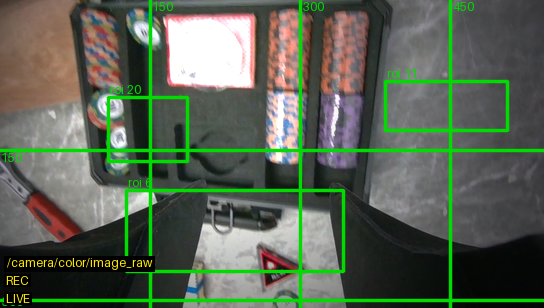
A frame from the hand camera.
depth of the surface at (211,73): 10.6 inches
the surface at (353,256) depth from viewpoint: 4.0 inches
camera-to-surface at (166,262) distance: 3.8 inches
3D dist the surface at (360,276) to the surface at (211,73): 9.1 inches
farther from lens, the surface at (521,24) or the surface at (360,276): the surface at (521,24)
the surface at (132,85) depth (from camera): 12.2 inches
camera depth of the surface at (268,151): 10.9 inches
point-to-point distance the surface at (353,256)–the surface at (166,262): 2.6 inches
